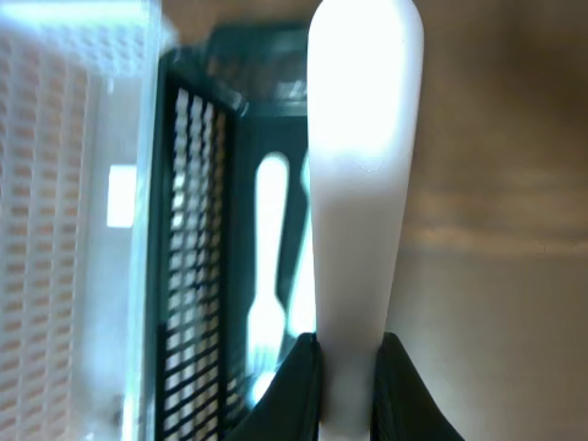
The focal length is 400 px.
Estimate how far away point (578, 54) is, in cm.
27.8
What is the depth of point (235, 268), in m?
0.31
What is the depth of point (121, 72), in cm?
32.4
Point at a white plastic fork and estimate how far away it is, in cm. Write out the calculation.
Position in the image: (266, 312)
Edges: (264, 372), (273, 154)
Size in pixels = sqrt((273 - 264)^2 + (372 - 154)^2) = 218 px
True size: about 16.7 cm
Distance from the camera = focal length * true size / size in pixels = 400 * 16.7 / 218 = 30.6 cm
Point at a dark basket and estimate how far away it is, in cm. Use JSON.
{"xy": [230, 105], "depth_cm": 29.6}
